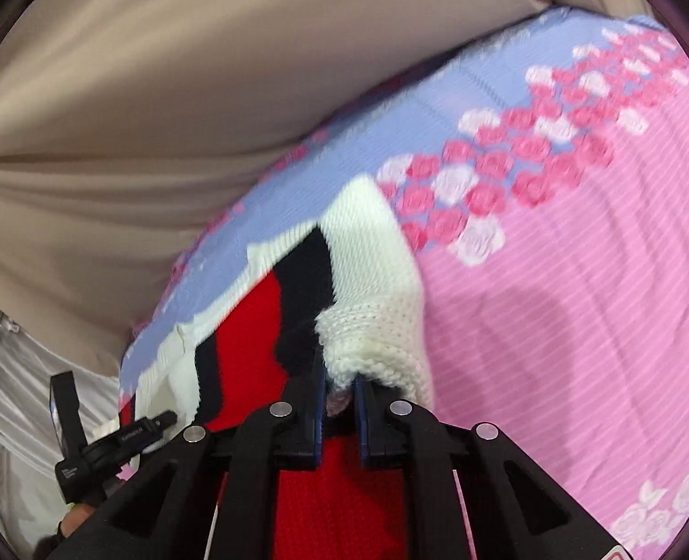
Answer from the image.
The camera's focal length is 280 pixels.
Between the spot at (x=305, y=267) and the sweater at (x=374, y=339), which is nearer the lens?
The sweater at (x=374, y=339)

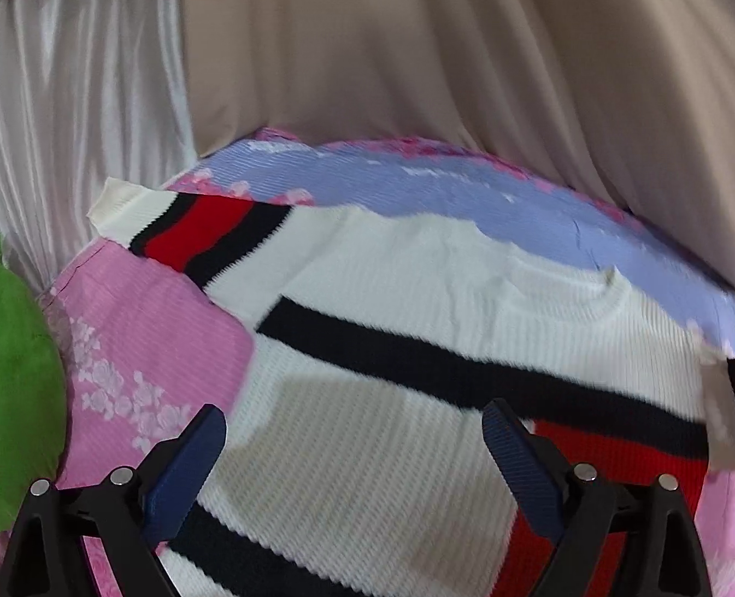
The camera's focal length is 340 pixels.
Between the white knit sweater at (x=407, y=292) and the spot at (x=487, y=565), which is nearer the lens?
The spot at (x=487, y=565)

